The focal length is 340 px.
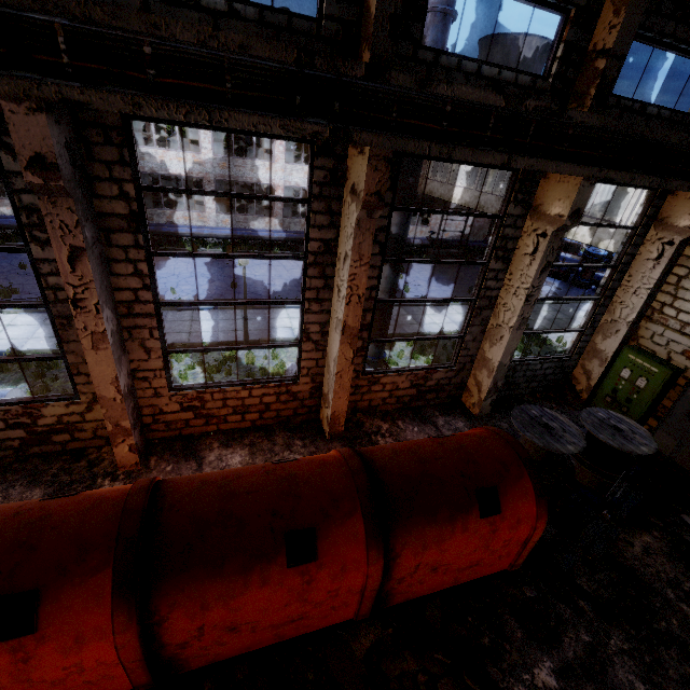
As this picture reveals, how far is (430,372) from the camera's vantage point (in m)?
9.66

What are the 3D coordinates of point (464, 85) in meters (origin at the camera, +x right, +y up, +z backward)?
(1.82, 3.97, -5.28)

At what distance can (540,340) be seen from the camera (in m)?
16.2

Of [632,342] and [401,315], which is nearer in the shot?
[632,342]

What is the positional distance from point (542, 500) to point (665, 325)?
24.3ft

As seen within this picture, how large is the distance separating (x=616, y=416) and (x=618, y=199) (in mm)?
13728

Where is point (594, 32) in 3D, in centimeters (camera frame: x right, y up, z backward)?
(462, 577, -638)

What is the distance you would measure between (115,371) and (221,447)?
2.99 m

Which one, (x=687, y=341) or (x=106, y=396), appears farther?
(x=687, y=341)

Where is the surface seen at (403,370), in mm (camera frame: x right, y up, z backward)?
(1590, -686, -9336)

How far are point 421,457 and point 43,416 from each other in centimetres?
745

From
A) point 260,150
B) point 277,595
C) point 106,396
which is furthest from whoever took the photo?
point 260,150

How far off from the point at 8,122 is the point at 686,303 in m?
13.9

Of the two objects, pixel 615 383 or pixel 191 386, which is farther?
pixel 615 383

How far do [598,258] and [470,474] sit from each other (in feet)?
82.3

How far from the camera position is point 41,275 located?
5727 millimetres

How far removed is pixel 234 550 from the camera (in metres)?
4.29

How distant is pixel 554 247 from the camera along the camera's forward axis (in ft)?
25.2

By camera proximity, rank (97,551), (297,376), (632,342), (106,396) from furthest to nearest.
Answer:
(632,342) → (297,376) → (106,396) → (97,551)

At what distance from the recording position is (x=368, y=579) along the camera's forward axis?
480 cm

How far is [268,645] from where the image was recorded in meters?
4.99

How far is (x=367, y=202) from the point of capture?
5711 millimetres

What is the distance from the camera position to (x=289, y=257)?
6840 millimetres
